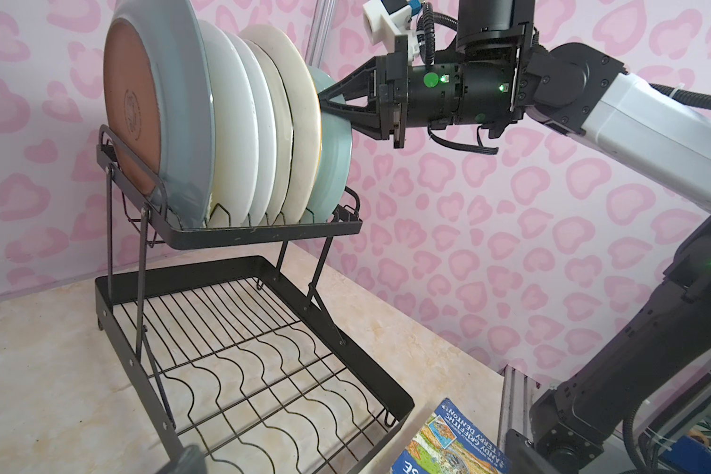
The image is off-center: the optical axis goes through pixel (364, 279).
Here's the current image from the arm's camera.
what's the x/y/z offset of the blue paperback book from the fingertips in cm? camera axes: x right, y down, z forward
(13.3, 19.5, 34.2)

